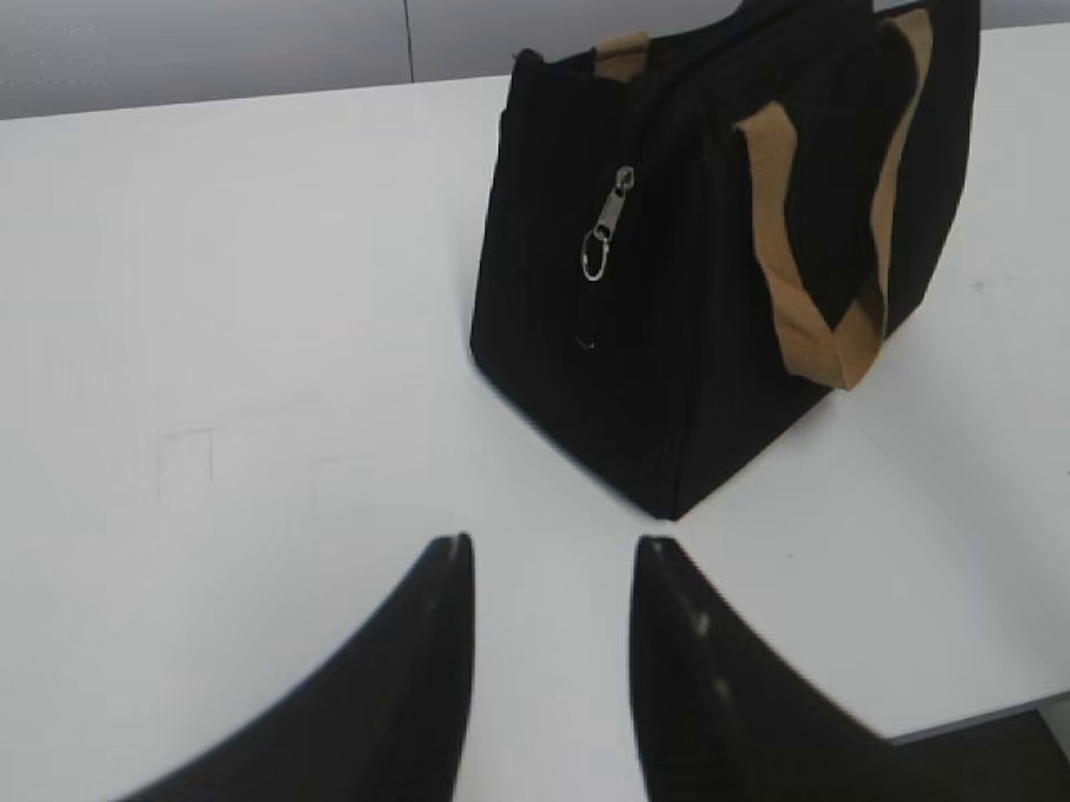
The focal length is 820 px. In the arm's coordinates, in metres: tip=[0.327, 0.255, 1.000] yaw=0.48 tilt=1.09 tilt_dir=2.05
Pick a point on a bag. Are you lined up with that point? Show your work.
Bag: pixel (669, 351)
Spot straight below the gripper: below the image
Gap right in the image ≈ 0.048 m
Gap up in the image ≈ 0.169 m
Image right, in the arm's axes = (cos(yaw), sin(yaw)) = (cos(0.48), sin(0.48)) = (0.887, 0.462)
Image up, in the arm's axes = (-sin(yaw), cos(yaw)) = (-0.462, 0.887)
Move = gap right * image right + gap up * image up = 0.048 * (0.887, 0.462) + 0.169 * (-0.462, 0.887) = (-0.036, 0.172) m
Target = tip + move = (0.327, 0.255) + (-0.036, 0.172) = (0.291, 0.427) m
Length of the move = sqrt((-0.036)^2 + 0.172^2) = 0.176 m
Lined up (within 0.02 m)? 0.176 >= 0.02, so no
